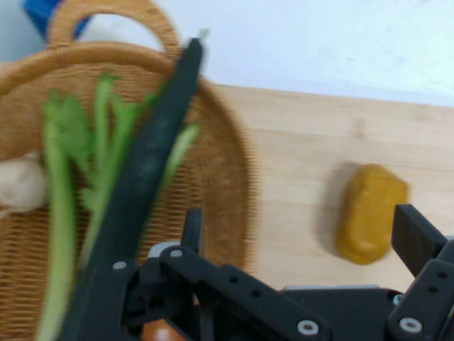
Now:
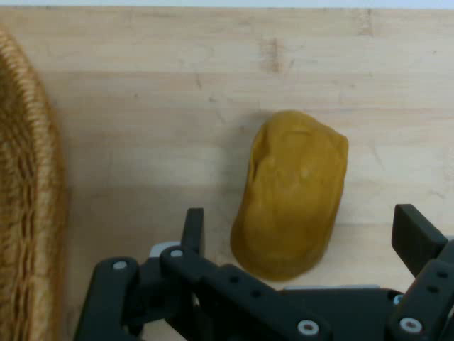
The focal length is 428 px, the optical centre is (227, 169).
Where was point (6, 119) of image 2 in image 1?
[199, 152]
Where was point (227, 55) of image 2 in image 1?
[330, 125]
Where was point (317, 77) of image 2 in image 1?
[387, 144]
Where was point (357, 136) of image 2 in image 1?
[410, 184]
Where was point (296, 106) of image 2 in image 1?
[373, 161]
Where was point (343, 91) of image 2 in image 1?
[403, 155]
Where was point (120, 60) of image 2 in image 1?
[264, 122]
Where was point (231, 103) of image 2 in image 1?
[332, 155]
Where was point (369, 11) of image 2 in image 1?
[420, 106]
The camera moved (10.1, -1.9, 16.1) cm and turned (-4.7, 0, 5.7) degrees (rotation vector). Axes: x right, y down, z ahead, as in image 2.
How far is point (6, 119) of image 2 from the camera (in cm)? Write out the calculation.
Match in image 1: (199, 152)
Lens distortion: small
Without the rotation = (199, 152) rotated by (4.7, 0, -5.7) degrees = (196, 120)
Disparity in x = 196 - 6 = 190 px
Pixels from centre = 196 - 227 = -31 px
Depth = (focal length * move right - pixels from centre * move ahead) / disparity = (428 * 10.1 - (-31) * 16.1) / 190 = (4322.8 - (-499.1)) / 190 = 4821.9 / 190 = 25.4 cm
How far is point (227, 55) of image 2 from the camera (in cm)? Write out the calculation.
Match in image 1: (330, 125)
Lens distortion: small
Without the rotation = (330, 125) rotated by (4.7, 0, -5.7) degrees = (325, 79)
Disparity in x = 325 - 227 = 98 px
Pixels from centre = 325 - 227 = 98 px
Depth = (focal length * move right - pixels from centre * move ahead) / disparity = (428 * 10.1 - 98 * 16.1) / 98 = (4322.8 - 1577.8) / 98 = 2745 / 98 = 28.0 cm
